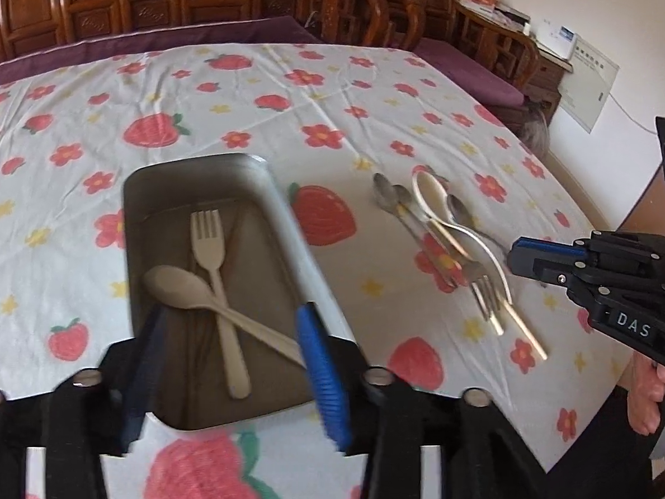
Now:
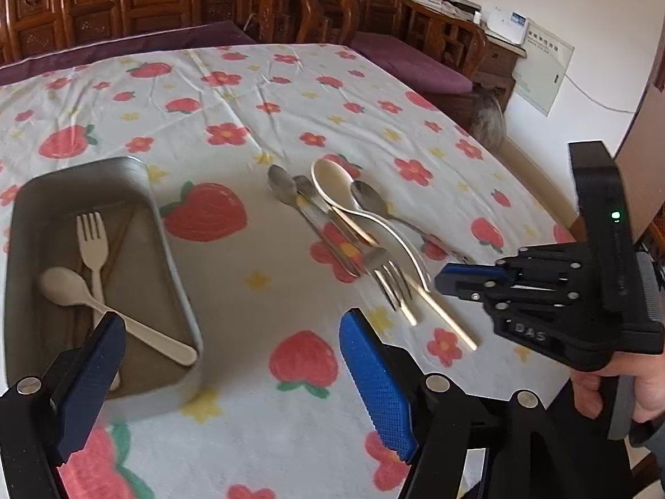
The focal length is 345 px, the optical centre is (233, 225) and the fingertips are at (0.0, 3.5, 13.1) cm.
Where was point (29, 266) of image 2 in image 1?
[133, 262]
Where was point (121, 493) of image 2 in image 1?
out of view
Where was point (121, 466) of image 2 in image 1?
[248, 475]
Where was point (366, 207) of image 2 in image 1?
[457, 220]
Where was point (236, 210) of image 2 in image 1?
[345, 215]
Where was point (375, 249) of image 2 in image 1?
[469, 262]
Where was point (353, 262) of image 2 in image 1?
[451, 273]
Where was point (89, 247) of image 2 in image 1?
[204, 246]
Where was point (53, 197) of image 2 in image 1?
[158, 189]
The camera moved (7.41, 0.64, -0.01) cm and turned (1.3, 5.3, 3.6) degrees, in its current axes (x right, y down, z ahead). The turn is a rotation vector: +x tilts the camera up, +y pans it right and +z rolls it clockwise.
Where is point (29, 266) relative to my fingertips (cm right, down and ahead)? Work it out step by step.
Same point in image 1: (133, 262)
Lens distortion: too large to triangulate
Estimated depth ≈ 24.9 cm
Right of the camera ≈ -17.0 cm
Down from the camera ≈ 3.3 cm
From the fingertips = (right, down, depth) − fingertips = (-17.0, 3.3, 24.9) − (0.0, 3.5, 13.1) = (-17.0, -0.2, 11.8) cm
Would the fingertips close on that exact spot? no
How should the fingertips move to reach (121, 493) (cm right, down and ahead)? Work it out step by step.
Same point in image 1: out of view, so can't triangulate
Estimated depth ≈ 15.7 cm
Right of the camera ≈ -6.9 cm
Down from the camera ≈ 16.5 cm
From the fingertips = (right, down, depth) − fingertips = (-6.9, 16.5, 15.7) − (0.0, 3.5, 13.1) = (-6.9, 13.0, 2.6) cm
Would the fingertips close on that exact spot? no
